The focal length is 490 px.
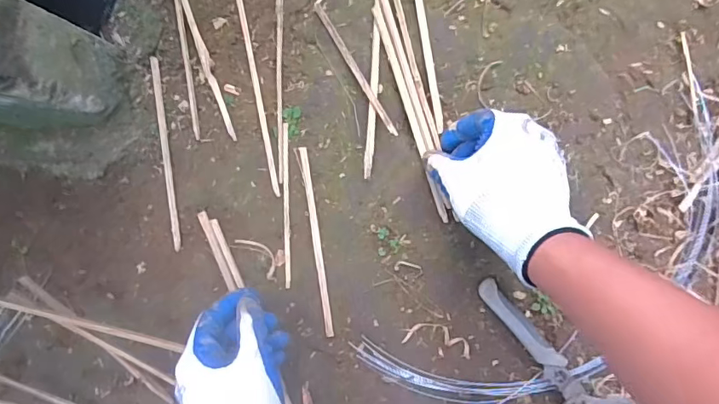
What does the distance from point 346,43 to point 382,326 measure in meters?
0.274

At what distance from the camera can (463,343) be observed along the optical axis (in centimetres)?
47.3

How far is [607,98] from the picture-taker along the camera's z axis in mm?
460

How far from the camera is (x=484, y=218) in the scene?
14.24 inches

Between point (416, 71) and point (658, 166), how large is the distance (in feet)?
0.746

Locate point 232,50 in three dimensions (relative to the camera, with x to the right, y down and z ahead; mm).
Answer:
(-131, -155, 494)

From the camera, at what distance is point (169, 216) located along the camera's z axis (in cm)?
49.8

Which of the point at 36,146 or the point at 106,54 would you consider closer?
the point at 106,54

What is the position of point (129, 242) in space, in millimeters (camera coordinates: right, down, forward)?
(-247, 43, 507)

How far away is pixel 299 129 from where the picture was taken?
1.604 ft

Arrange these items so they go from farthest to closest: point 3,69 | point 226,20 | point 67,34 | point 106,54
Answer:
1. point 226,20
2. point 106,54
3. point 67,34
4. point 3,69

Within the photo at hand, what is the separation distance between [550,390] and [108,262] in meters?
0.459

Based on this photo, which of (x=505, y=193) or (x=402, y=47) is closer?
(x=505, y=193)

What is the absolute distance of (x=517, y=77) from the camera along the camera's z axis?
18.40 inches

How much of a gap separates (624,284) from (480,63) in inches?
9.89

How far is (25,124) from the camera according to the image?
1.493ft

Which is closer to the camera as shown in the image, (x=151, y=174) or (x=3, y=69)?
(x=3, y=69)

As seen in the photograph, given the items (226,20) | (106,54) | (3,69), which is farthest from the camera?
(226,20)

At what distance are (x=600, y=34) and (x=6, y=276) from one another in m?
0.648

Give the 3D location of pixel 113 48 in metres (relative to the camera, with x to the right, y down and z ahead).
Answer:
(-0.243, -0.152, 0.468)

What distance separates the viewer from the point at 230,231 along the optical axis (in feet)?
1.627

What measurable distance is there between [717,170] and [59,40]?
1.848ft

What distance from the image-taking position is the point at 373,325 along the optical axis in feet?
1.560
